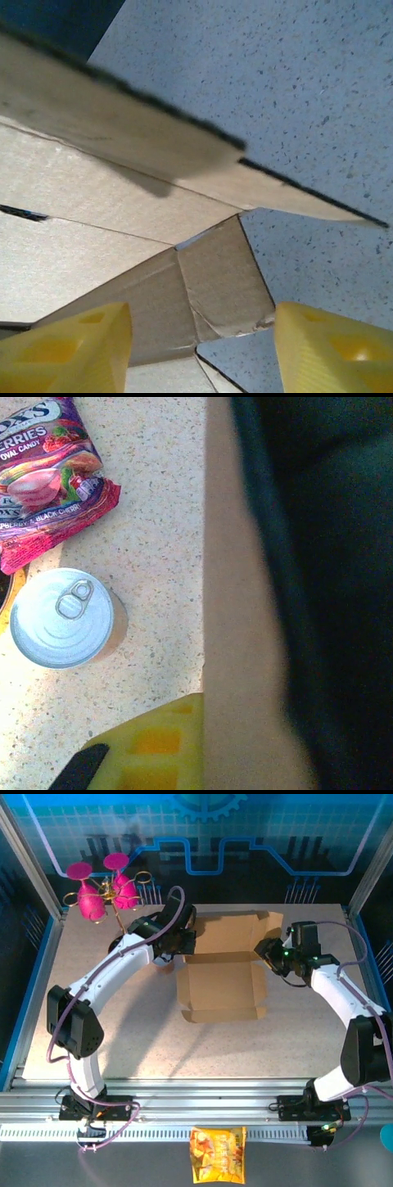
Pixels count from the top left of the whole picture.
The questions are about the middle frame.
the purple candy bag at (33, 479) z-depth: 0.286 m
true distance the purple candy bag at (33, 479) to the silver can at (62, 619): 0.137 m
the silver can at (62, 619) depth value: 0.239 m
proximity winner the spot at pixel (105, 627) vs the spot at pixel (96, 707): the spot at pixel (105, 627)
camera-to-spot at pixel (68, 494) distance: 0.281 m
depth of the spot at pixel (12, 580): 0.281 m
the spot at pixel (96, 707) ↔ the spot at pixel (105, 627) distance: 0.092 m
viewer distance to the spot at pixel (25, 471): 0.285 m
